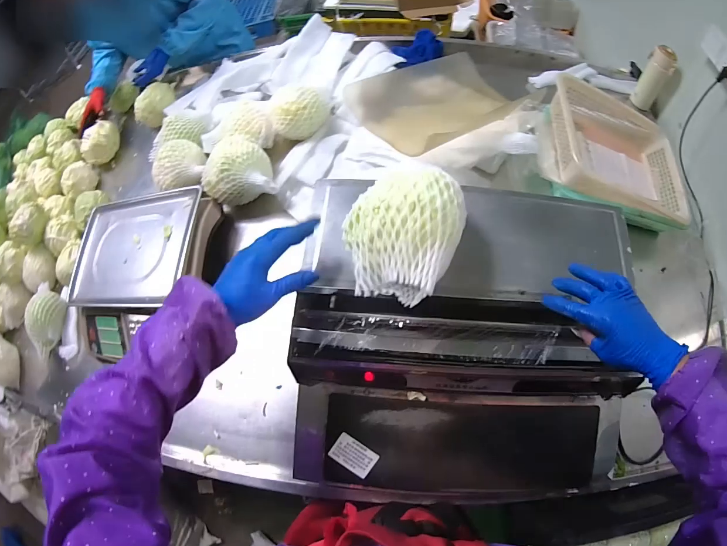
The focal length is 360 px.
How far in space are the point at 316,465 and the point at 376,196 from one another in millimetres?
360

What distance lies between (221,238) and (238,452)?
0.418 meters

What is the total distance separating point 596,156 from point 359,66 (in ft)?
1.950

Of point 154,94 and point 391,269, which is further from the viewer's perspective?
point 154,94

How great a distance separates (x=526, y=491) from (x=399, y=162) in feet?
1.907

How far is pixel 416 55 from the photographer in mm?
802

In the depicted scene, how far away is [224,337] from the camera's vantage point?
33.1 centimetres

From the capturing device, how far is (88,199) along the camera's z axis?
68.4 cm

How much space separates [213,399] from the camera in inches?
23.05

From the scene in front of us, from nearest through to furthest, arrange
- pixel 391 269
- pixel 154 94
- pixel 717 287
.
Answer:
1. pixel 391 269
2. pixel 717 287
3. pixel 154 94

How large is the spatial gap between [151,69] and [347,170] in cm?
68.1

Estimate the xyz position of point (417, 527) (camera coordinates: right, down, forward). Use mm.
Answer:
(61, 306, 354)

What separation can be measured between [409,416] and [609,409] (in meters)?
0.298

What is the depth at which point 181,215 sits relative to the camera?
2.042 feet

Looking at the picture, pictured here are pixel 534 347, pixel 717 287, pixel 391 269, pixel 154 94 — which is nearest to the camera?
pixel 391 269

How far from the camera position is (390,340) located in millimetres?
434

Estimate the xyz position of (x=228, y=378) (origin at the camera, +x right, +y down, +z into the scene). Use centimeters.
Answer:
(-24.9, 18.6, 60.5)

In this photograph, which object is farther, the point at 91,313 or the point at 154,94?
the point at 154,94

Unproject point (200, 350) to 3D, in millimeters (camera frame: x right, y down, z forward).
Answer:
(-155, 70, 311)

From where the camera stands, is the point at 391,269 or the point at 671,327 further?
the point at 671,327

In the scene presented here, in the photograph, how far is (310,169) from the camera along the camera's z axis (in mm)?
725

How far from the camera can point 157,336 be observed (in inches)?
11.88

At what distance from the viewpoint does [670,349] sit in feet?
0.886
